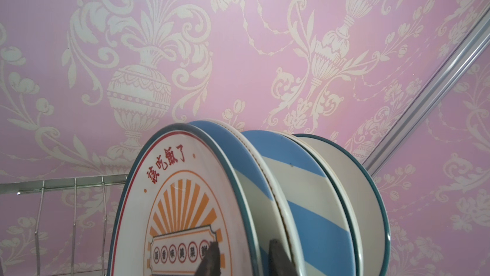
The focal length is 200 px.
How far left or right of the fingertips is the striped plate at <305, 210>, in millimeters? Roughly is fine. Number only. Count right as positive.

+50

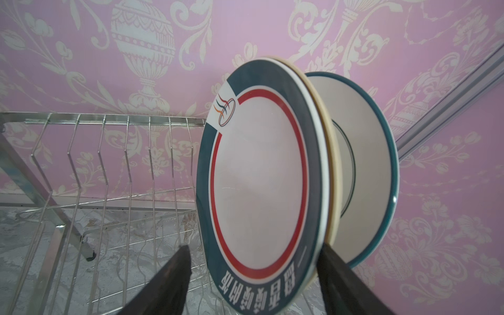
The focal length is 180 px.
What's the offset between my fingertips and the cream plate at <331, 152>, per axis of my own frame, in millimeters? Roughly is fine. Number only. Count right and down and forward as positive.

(+40, -48, +17)

